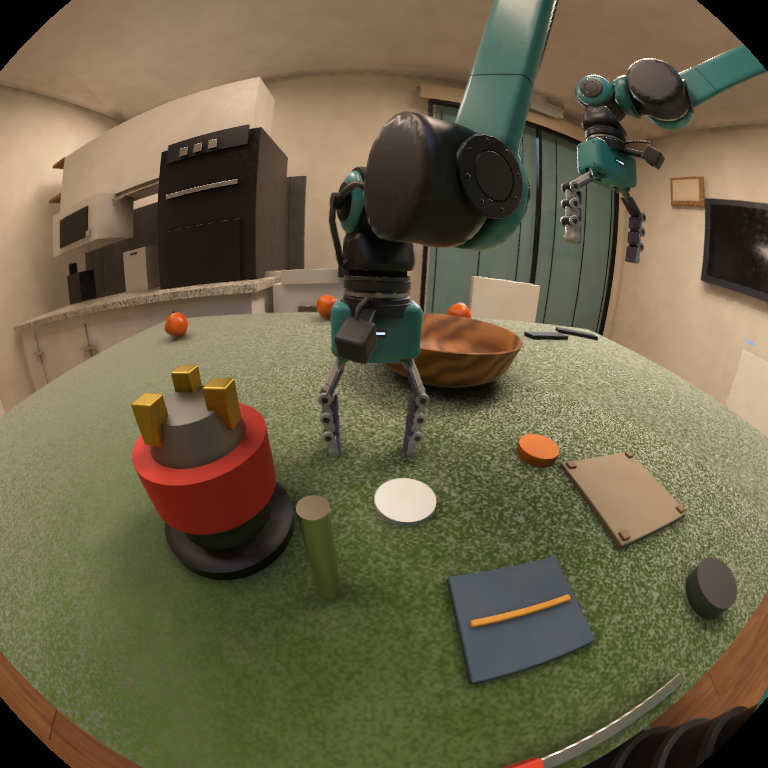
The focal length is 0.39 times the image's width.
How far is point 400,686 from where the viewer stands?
0.385 ft

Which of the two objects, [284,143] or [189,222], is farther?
[284,143]

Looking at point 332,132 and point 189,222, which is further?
point 332,132

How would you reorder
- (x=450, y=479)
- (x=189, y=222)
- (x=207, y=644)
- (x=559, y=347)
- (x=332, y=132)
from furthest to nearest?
1. (x=332, y=132)
2. (x=189, y=222)
3. (x=559, y=347)
4. (x=450, y=479)
5. (x=207, y=644)

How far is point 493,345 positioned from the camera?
0.62 metres

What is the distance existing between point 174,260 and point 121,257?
146.8 centimetres

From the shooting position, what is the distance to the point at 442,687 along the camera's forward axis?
0.12 metres

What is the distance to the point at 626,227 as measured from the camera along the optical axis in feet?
7.95

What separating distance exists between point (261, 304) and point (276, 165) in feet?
2.91

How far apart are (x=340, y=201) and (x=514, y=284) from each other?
5.248ft

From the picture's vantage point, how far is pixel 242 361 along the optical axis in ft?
2.02

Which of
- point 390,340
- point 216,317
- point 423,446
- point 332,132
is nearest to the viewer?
point 390,340

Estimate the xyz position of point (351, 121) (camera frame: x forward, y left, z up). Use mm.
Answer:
(2004, 302, 2437)

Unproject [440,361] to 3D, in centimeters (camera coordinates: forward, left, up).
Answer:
(43.9, -8.4, 3.4)

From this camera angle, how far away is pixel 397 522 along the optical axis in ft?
0.82

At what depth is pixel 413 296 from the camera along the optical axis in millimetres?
2769

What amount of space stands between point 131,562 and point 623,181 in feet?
2.30

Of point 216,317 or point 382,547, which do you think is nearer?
point 382,547

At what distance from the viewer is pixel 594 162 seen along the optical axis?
0.24 m

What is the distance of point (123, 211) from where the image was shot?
128.7 cm

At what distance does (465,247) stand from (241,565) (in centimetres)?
28.0

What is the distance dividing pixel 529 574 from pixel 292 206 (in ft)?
7.61

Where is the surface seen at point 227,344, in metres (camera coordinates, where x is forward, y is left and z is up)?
(0.730, 0.425, 0.107)
